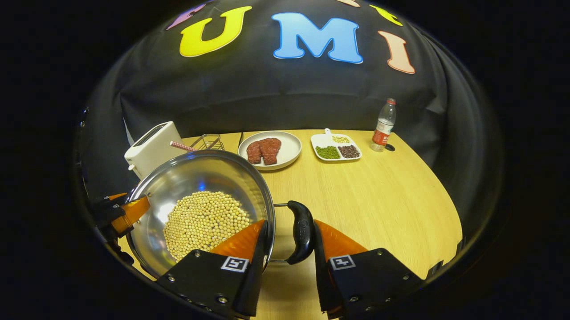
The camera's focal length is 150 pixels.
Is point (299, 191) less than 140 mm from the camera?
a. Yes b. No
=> b
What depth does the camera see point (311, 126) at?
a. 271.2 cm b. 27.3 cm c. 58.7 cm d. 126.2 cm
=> c
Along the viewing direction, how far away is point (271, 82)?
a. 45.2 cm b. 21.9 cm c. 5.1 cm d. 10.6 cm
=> a
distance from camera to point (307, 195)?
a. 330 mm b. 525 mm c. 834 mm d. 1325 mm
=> a
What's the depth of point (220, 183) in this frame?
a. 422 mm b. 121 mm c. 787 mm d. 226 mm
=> d
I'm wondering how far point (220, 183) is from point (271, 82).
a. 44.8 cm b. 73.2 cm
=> a
